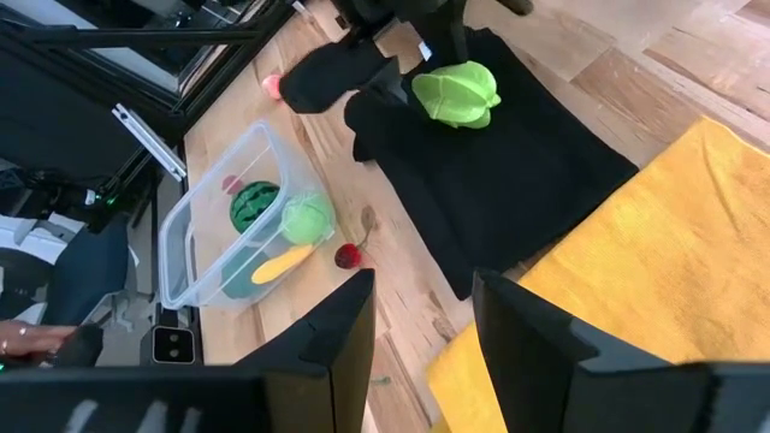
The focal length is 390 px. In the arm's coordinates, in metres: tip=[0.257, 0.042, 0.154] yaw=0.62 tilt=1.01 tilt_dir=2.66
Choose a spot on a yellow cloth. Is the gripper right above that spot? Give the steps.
Yellow cloth: at (656, 271)
Where the gripper would land: (569, 355)
Gap right in the image ≈ 0.052 m
Gap up in the image ≈ 0.040 m
Image right, in the arm's axes = (cos(yaw), sin(yaw)) = (cos(0.62), sin(0.62)) = (0.814, 0.581)
Image up, in the arm's axes = (-sin(yaw), cos(yaw)) = (-0.581, 0.814)
Move = gap right × image right + gap up × image up = 0.052 × (0.814, 0.581) + 0.040 × (-0.581, 0.814) = (0.019, 0.063) m
Goal = tip + move = (0.257, 0.042) + (0.019, 0.063) = (0.276, 0.105) m
Length of the move = √(0.019² + 0.063²) = 0.066 m
Lined up (within 0.02 m)? 0.066 ≥ 0.02, so no
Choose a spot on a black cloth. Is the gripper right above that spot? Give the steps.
Black cloth: at (501, 184)
Where the gripper would land: (569, 355)
Gap right in the image ≈ -0.023 m
Gap up in the image ≈ 0.121 m
Image right, in the arm's axes = (cos(yaw), sin(yaw)) = (cos(0.62), sin(0.62)) = (0.814, 0.581)
Image up, in the arm's axes = (-sin(yaw), cos(yaw)) = (-0.581, 0.814)
Move = gap right × image right + gap up × image up = -0.023 × (0.814, 0.581) + 0.121 × (-0.581, 0.814) = (-0.089, 0.085) m
Goal = tip + move = (0.257, 0.042) + (-0.089, 0.085) = (0.168, 0.127) m
Length of the move = √((-0.089)² + 0.085²) = 0.123 m
Lined up (within 0.02 m)? 0.123 ≥ 0.02, so no
